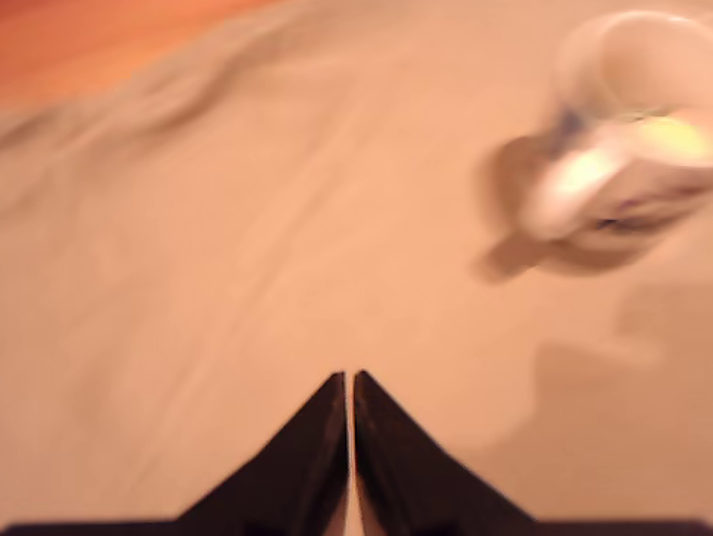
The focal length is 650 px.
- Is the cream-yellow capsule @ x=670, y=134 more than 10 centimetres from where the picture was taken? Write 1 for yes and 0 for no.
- 1
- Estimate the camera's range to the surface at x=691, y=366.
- 29.5 centimetres.
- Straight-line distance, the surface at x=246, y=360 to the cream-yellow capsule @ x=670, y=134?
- 20.6 centimetres.
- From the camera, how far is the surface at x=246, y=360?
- 27.4 centimetres.
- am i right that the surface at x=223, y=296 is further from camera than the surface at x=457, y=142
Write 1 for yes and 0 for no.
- 0
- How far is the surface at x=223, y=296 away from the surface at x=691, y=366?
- 20.5 centimetres.
